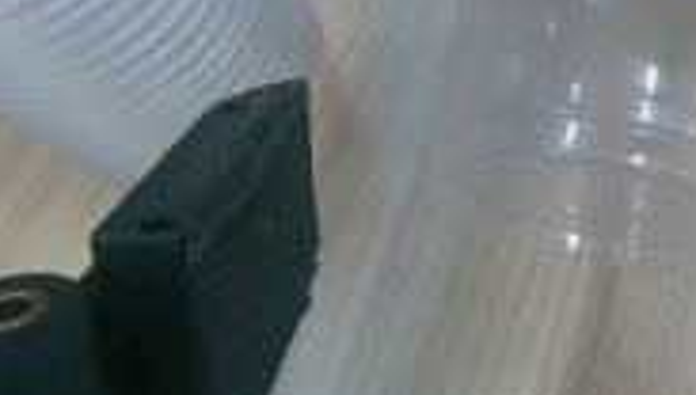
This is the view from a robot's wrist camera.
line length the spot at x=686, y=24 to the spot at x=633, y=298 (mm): 84
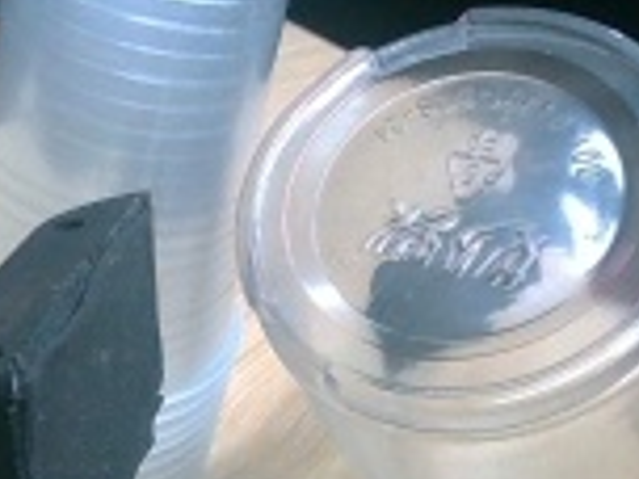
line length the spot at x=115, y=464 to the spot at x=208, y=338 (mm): 112
